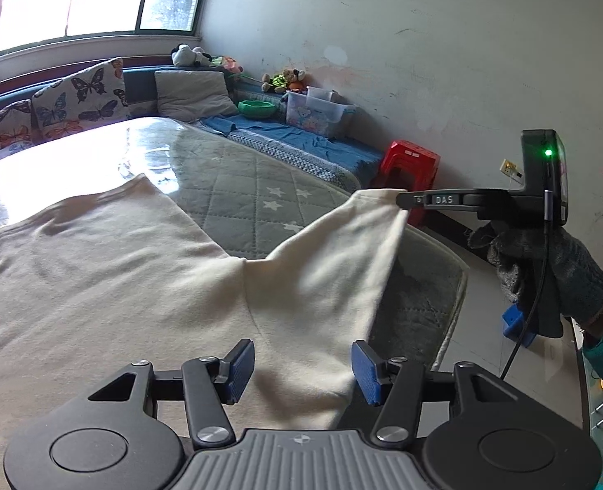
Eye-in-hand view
Query: Along the viewing direction, how far away is the spot at (39, 319)?
Result: I'd estimate 0.5 ft.
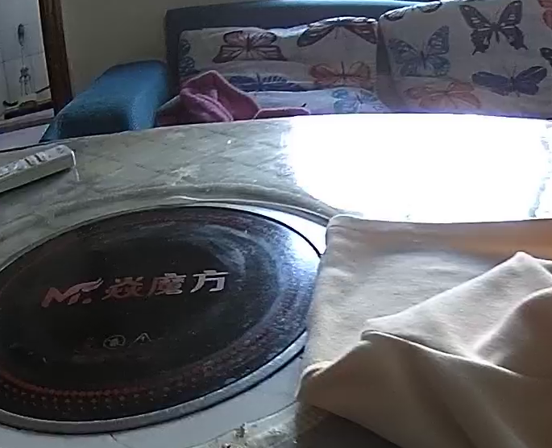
Query: Along the viewing direction, how far away is the spot at (204, 230)?
Result: I'd estimate 1.3 ft.
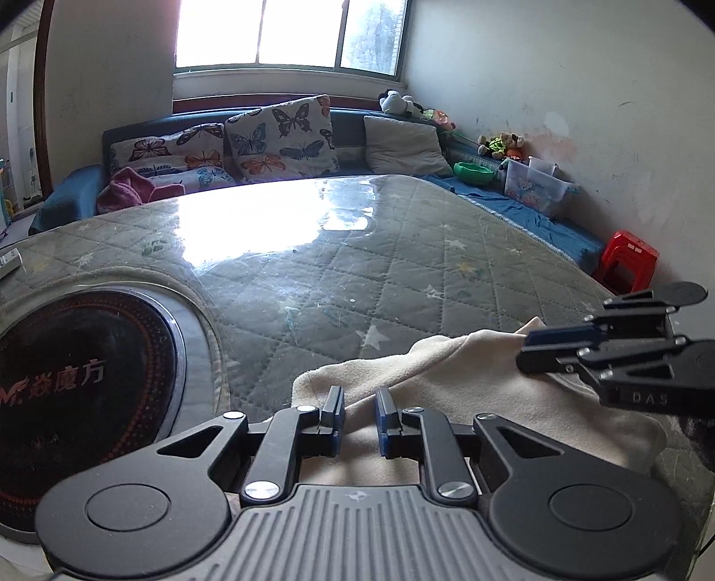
Query: Along the viewing direction, how far away is the spot at (488, 185)?
Result: I'd estimate 6.2 ft.
